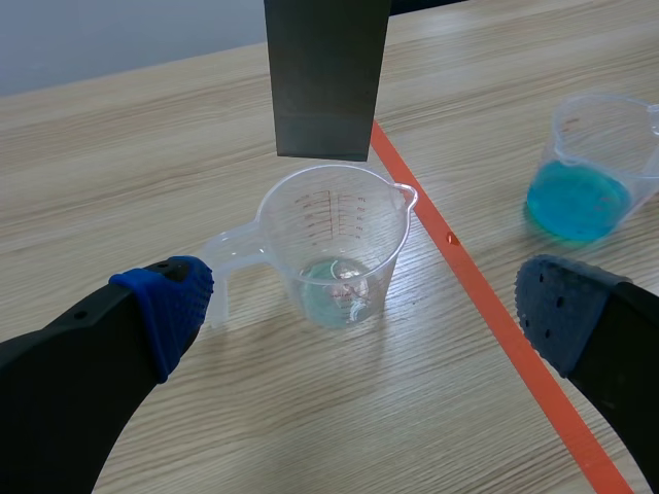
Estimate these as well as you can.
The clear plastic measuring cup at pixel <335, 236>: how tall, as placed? 8.7 cm.
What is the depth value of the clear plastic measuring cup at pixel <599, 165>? 27.9 cm.
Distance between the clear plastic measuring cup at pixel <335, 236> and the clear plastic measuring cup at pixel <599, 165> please 19.4 cm.
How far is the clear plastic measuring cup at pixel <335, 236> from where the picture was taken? 31.9 cm.
